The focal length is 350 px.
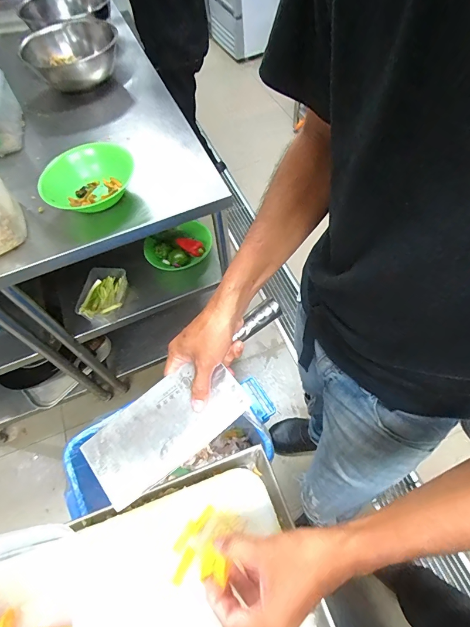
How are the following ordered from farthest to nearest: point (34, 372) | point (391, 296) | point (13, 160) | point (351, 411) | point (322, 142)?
point (34, 372)
point (13, 160)
point (351, 411)
point (322, 142)
point (391, 296)

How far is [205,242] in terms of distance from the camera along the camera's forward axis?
1.103 m

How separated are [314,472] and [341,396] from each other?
22.8 centimetres

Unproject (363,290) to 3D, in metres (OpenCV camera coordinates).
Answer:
(0.137, -0.024, 0.371)

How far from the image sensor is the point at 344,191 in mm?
333

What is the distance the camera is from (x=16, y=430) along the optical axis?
4.403 ft

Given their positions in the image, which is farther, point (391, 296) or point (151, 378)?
point (151, 378)

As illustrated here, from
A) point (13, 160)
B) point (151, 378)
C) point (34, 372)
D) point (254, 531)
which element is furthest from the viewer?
point (151, 378)

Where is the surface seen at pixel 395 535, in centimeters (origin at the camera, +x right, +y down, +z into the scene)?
(14.8, 20.5, 32.1)

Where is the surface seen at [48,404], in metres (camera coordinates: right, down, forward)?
(-0.693, 0.339, 1.292)

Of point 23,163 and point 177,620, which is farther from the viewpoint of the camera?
point 23,163

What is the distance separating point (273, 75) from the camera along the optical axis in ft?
1.196

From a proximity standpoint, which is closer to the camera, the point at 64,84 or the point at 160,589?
the point at 160,589

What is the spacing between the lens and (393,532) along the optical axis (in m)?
0.324

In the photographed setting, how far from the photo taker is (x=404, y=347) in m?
0.360

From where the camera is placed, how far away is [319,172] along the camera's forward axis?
415mm

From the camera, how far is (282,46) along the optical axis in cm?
34.5

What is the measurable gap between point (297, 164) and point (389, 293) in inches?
7.50

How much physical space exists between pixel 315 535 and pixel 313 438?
920mm

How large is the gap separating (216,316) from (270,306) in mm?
96

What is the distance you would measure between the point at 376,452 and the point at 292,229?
39.6cm

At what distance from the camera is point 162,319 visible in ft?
4.634

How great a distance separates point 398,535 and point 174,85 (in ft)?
4.253
